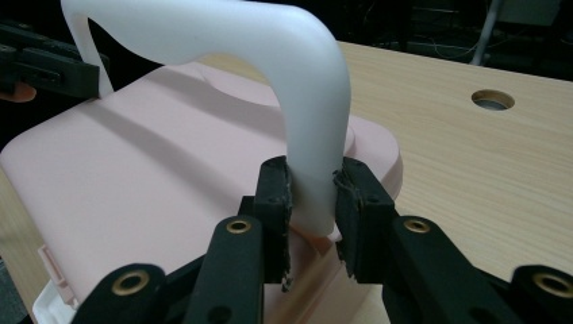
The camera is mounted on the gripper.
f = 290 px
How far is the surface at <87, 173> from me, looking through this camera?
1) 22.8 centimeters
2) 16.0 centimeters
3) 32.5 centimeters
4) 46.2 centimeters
2) 16.0 centimeters
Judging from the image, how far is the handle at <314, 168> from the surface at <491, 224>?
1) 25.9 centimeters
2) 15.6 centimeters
1) 25.9 centimeters
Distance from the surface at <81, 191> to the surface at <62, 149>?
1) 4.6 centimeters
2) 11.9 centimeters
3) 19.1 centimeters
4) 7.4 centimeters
1) 4.6 centimeters
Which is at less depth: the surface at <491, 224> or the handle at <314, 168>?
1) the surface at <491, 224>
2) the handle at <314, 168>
2) the handle at <314, 168>
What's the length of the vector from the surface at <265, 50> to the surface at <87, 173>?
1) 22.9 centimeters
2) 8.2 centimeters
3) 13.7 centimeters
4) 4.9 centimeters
3) 13.7 centimeters
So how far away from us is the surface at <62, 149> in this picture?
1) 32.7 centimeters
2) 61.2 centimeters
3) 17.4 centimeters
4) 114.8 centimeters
3) 17.4 centimeters
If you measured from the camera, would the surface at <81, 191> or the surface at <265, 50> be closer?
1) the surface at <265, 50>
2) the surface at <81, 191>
1) the surface at <265, 50>
